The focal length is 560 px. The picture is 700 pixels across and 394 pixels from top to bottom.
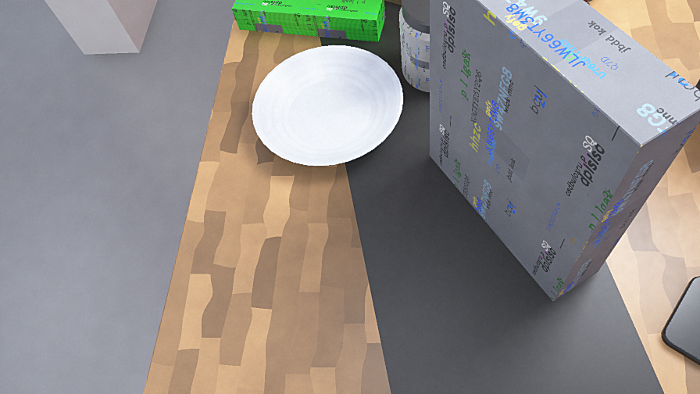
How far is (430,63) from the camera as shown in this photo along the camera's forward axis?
0.498 m

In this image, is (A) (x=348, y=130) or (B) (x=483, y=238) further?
(A) (x=348, y=130)

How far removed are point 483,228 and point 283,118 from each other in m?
0.267

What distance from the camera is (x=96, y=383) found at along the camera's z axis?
1186mm

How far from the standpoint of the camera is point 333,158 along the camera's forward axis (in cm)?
61.8

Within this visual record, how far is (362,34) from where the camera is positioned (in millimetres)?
715

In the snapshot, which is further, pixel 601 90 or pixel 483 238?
pixel 483 238

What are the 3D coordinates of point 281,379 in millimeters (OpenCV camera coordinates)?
(-64, 170, 525)

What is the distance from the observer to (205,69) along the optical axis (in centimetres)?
160.2

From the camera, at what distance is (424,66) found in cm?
62.8

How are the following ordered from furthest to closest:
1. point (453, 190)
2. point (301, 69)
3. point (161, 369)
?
point (301, 69)
point (453, 190)
point (161, 369)

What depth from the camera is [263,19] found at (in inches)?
28.95

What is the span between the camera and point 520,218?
1.633ft

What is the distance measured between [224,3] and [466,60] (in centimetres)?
146.3

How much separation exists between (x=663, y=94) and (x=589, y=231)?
0.116m

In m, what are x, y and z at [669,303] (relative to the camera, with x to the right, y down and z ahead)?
(0.293, 0.098, 0.516)

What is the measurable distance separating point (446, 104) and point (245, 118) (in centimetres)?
27.6
